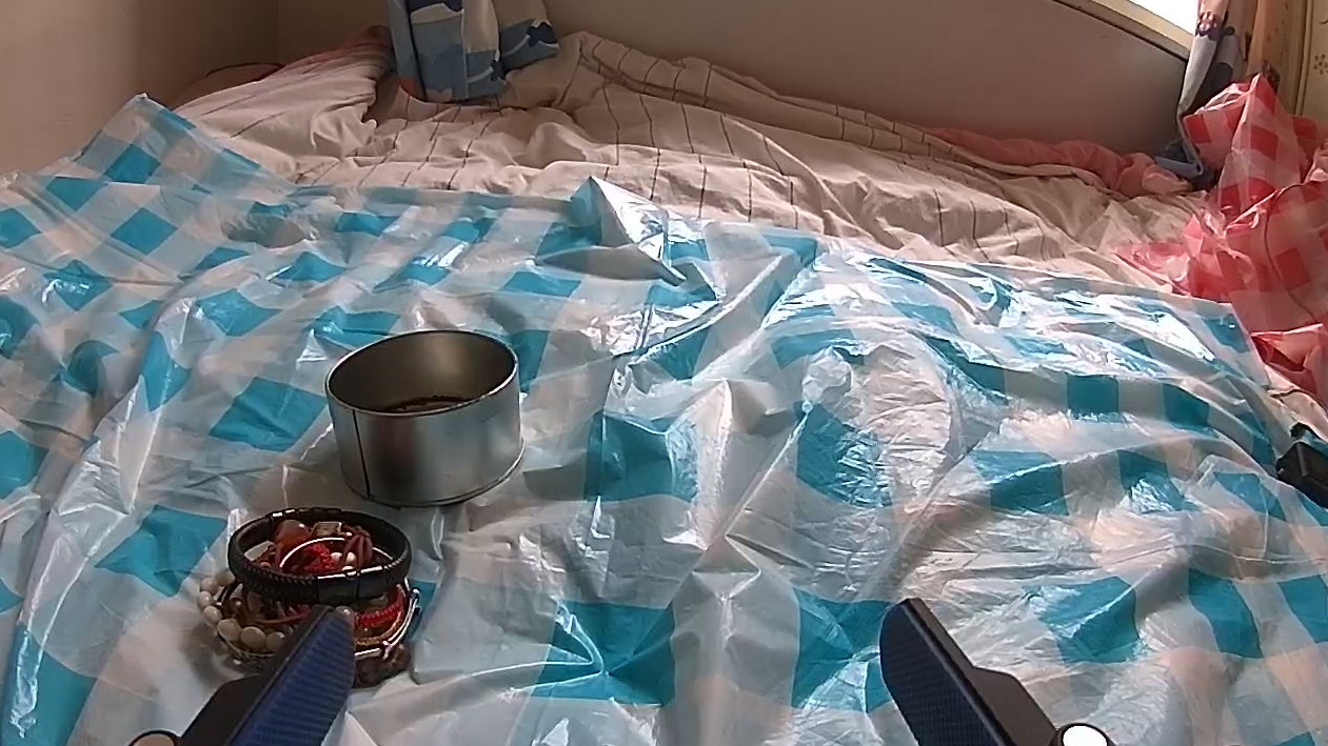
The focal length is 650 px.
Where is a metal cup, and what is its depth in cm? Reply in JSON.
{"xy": [423, 379], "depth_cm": 36.1}
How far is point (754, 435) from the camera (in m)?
0.328
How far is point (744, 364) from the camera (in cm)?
40.5
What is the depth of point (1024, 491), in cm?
29.3
